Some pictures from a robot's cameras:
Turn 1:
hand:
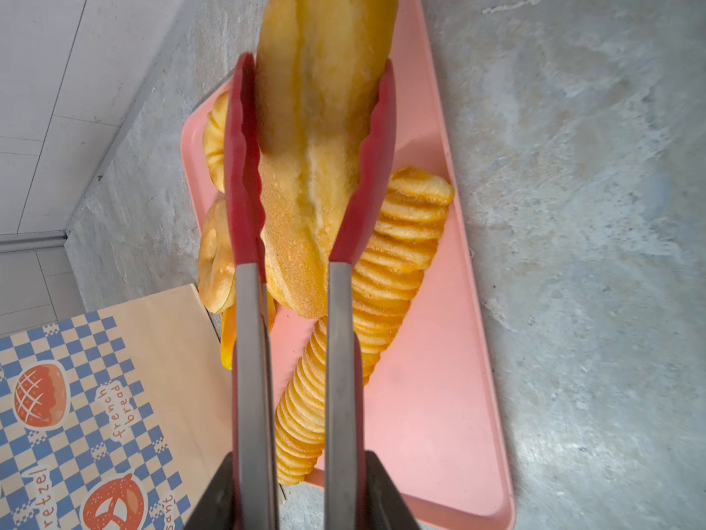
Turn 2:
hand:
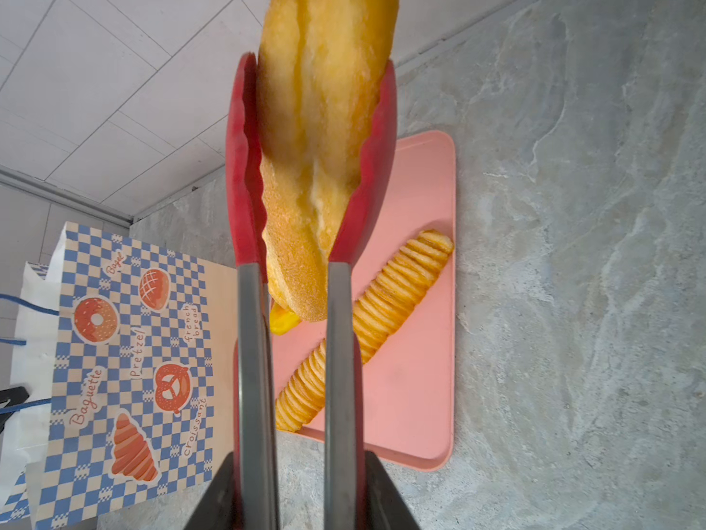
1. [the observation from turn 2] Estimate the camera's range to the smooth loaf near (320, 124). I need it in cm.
11.7 centimetres
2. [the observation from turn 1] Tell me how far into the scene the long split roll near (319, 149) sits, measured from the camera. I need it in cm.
12.0 centimetres
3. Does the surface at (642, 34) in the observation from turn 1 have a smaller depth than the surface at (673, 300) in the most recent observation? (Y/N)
Y
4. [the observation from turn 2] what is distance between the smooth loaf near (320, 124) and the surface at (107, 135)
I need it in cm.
66.1 centimetres
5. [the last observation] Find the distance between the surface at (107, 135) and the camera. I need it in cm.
55.9 centimetres
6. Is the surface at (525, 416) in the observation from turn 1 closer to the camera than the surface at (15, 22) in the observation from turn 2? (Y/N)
Y
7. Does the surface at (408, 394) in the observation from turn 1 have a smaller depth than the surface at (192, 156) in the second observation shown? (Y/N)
Y
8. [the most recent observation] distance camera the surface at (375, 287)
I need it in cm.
40.4 centimetres
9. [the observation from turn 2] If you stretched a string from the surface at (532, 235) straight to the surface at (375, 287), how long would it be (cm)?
17.2 centimetres
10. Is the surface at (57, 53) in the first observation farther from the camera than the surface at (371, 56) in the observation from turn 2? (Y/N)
Y
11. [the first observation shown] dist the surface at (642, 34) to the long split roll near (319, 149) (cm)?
16.5 centimetres
